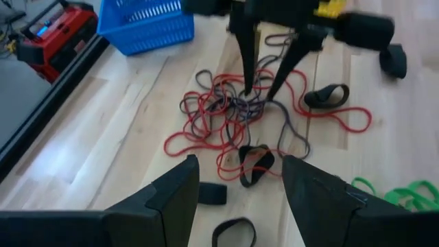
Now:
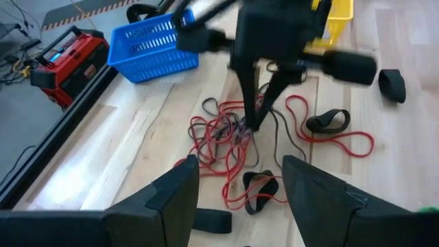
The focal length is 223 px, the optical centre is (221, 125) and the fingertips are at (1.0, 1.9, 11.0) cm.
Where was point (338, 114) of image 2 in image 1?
[337, 89]
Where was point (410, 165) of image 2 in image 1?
[406, 139]
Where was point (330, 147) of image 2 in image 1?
[328, 122]
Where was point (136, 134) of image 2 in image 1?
[128, 108]
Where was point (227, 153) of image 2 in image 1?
[222, 126]
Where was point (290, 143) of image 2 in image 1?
[287, 118]
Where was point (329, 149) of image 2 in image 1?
[326, 124]
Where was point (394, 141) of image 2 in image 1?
[391, 116]
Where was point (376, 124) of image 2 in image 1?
[374, 99]
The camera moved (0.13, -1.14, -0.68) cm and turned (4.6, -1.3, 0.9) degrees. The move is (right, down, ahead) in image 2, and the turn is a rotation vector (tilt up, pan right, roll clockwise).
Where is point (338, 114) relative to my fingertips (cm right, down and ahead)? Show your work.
In image 1: (337, 89)
Lens distortion: small
With the camera's turn undone = (337, 89) rotated by (-4.6, 1.3, -0.9) degrees = (342, 105)
Shift in y = 105 − 114 = -9 px, too small to triangulate
Estimated depth ≈ 29.4 cm
Right of the camera ≈ 15.6 cm
Down from the camera ≈ -1.5 cm
Offset = (right, down, depth) − fingertips = (15.6, -1.5, 29.4) − (1.0, 1.9, 11.0) = (14.6, -3.4, 18.4) cm
Between the fingers? no
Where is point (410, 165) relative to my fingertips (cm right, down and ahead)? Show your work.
In image 1: (406, 139)
Lens distortion: small
With the camera's turn undone = (406, 139) rotated by (-4.6, 1.3, -0.9) degrees = (417, 155)
Shift in y = 155 − 165 = -10 px
Pixels from centre = 155 − 125 = 30 px
Depth = (focal length × move down − pixels from centre × move ahead) ÷ shift = (223 × (-1.14) − 30 × (-0.68)) ÷ (-10) = (-254.22 − (-20.4)) ÷ (-10) = -233.82 ÷ (-10) = 23.4 cm
Right of the camera ≈ 20.1 cm
Down from the camera ≈ 4.2 cm
Offset = (right, down, depth) − fingertips = (20.1, 4.2, 23.4) − (1.0, 1.9, 11.0) = (19.1, 2.3, 12.4) cm
Between the fingers? no
